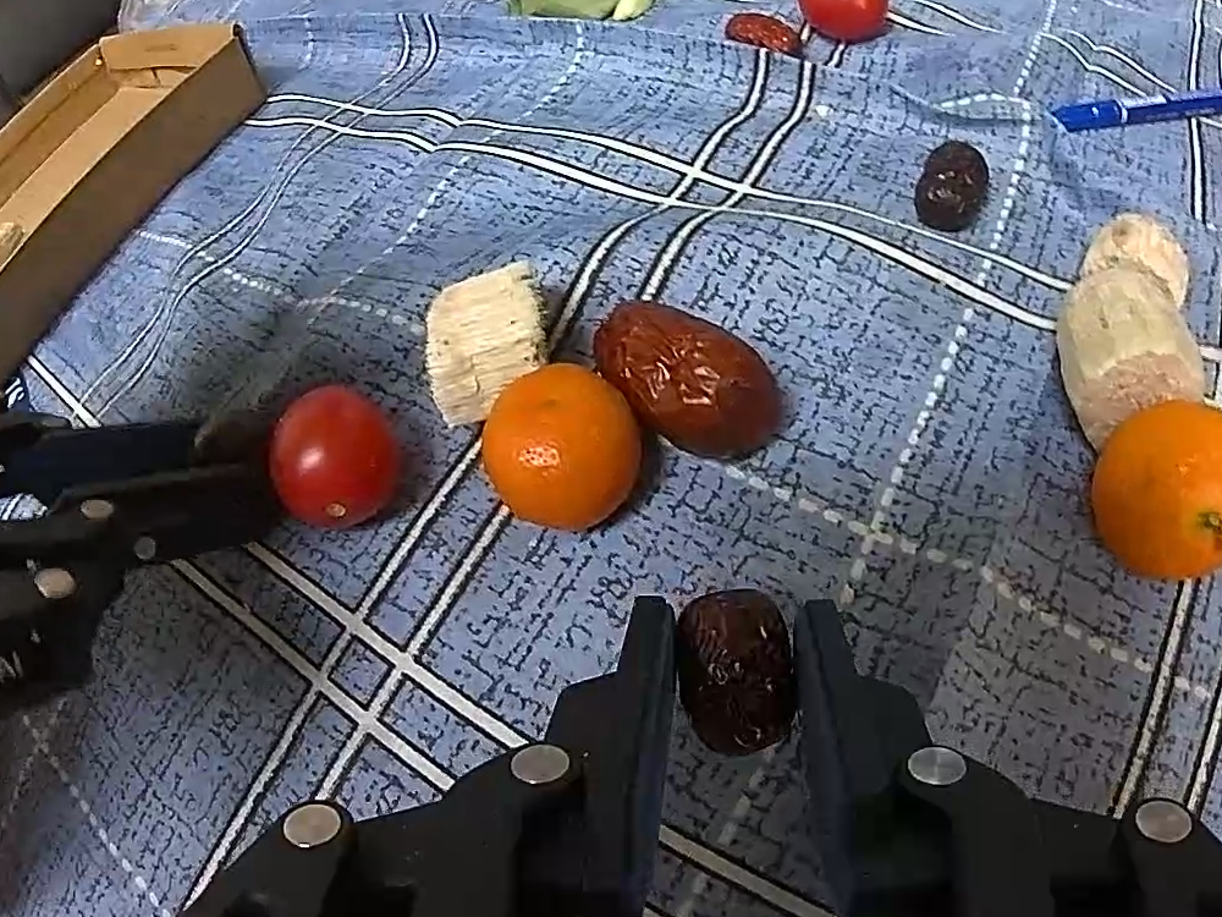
Seen from the wrist camera, is moving the pale cut cylinder toward the big date at 689,379 a move to the right or to the left?
Answer: right
To land on the big date at 689,379, should the dark red date at 735,688 move up or down on screen?
Answer: up
For the pale cut cylinder at 488,342 to reach the location of the tomato at 335,456, what distances along the camera's left/right, up/down and forward/back are needed? Answer in cm. A rough figure will do. Use signs: + is left and down and forward.
Answer: (3, 2, -1)
Does the big date at 689,379 have a width below 1 cm? Yes or no?
Answer: no
From the camera's view, does the pale cut cylinder sit to the right or to the left of the dark red date at 735,688?
Answer: left
